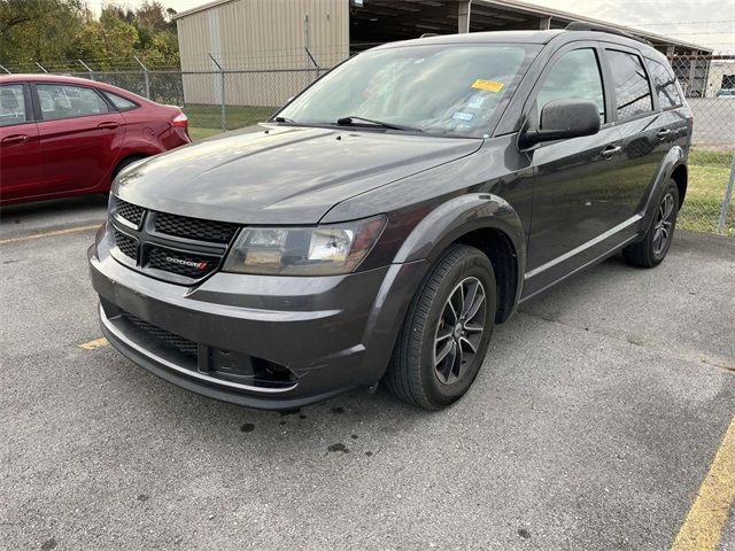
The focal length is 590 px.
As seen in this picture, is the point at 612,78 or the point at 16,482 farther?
the point at 612,78

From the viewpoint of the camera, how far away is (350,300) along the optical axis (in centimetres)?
225

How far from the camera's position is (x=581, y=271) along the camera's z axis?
3.90m

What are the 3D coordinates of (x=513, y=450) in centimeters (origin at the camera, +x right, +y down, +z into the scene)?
(64, 76, 258)

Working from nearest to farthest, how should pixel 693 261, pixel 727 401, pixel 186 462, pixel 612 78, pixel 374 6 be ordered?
pixel 186 462
pixel 727 401
pixel 612 78
pixel 693 261
pixel 374 6

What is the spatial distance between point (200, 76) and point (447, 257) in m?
28.7

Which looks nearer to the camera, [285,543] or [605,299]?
[285,543]

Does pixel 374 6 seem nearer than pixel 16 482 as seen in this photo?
No

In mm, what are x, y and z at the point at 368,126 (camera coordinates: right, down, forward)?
(3, -824, 3281)

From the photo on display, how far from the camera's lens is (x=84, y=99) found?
21.3ft

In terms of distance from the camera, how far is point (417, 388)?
2633 mm

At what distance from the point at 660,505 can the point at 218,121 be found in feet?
61.7

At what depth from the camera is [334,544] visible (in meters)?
2.05

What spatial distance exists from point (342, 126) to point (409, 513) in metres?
2.11

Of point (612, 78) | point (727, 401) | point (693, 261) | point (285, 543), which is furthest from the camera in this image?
point (693, 261)

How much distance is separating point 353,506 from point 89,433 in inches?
50.2

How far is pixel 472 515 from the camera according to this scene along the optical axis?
7.17ft

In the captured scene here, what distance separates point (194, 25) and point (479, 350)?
2933 cm

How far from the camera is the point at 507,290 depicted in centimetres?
318

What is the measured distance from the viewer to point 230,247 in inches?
89.4

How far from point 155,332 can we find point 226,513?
87 cm

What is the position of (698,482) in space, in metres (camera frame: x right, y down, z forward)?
(1.34, 0.84, 2.40)

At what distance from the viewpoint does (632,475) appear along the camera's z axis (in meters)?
2.42
